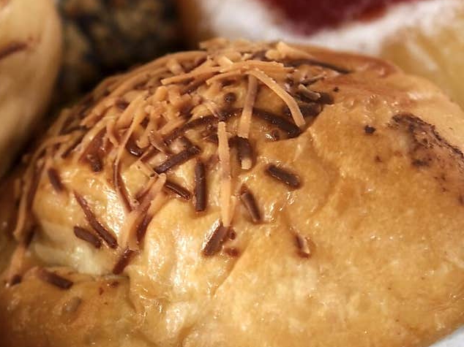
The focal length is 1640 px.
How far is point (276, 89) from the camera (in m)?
0.305
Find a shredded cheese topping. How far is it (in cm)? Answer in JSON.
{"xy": [176, 147], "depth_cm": 30.3}
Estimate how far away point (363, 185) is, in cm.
29.6
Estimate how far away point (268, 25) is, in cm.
38.2
